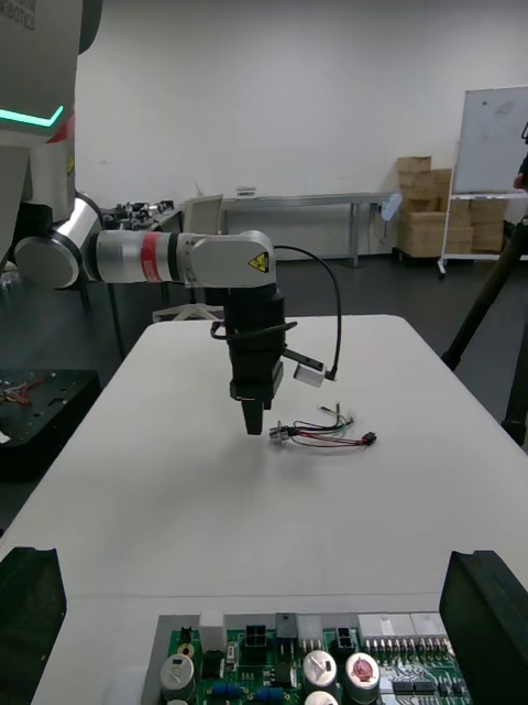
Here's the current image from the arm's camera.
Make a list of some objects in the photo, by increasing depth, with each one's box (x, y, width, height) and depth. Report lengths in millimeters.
- green circuit board: [167, 628, 304, 77], 244 mm
- wire harness: [270, 403, 107, 45], 702 mm
- wire harness: [0, 376, 51, 30], 1998 mm
- whiteboard: [453, 86, 75, 108], 3976 mm
- brown cardboard box: [470, 199, 38, 26], 4734 mm
- brown cardboard box: [400, 212, 71, 18], 4738 mm
- brown cardboard box: [397, 156, 35, 17], 4748 mm
- brown cardboard box: [431, 169, 21, 20], 4761 mm
- brown cardboard box: [398, 172, 37, 17], 4835 mm
- brown cardboard box: [473, 223, 31, 29], 4848 mm
- brown cardboard box: [400, 183, 38, 17], 4851 mm
- gray metal desk: [222, 193, 170, 74], 4927 mm
- brown cardboard box: [399, 198, 39, 16], 4949 mm

